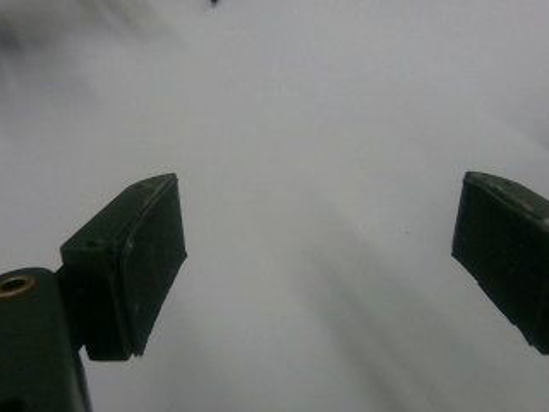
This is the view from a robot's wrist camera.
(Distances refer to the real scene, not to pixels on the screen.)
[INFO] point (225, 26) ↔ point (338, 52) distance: 9.9 cm
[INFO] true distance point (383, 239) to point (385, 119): 7.9 cm
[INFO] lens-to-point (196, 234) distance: 19.8 cm
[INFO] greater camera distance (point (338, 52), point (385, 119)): Point (338, 52)
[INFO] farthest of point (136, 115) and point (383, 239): Point (136, 115)
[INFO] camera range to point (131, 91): 27.4 cm
